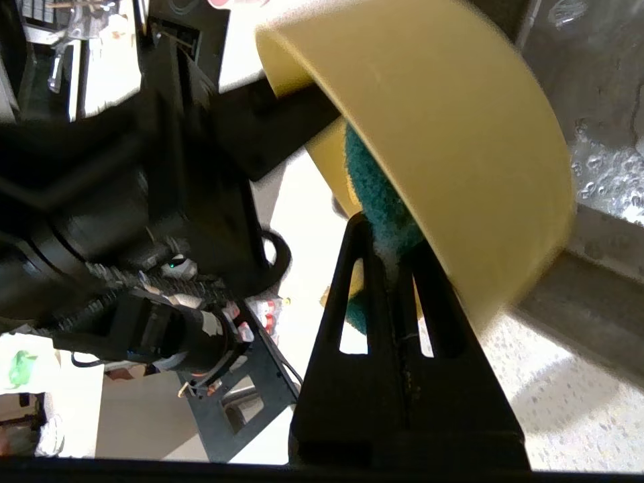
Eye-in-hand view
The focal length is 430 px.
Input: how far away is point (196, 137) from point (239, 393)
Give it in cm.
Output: 47.4
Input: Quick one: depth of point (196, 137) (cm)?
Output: 17.6
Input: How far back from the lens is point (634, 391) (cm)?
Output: 24.2
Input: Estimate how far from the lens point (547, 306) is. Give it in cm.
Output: 32.2
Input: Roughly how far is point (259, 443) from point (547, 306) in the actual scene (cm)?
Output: 37.8
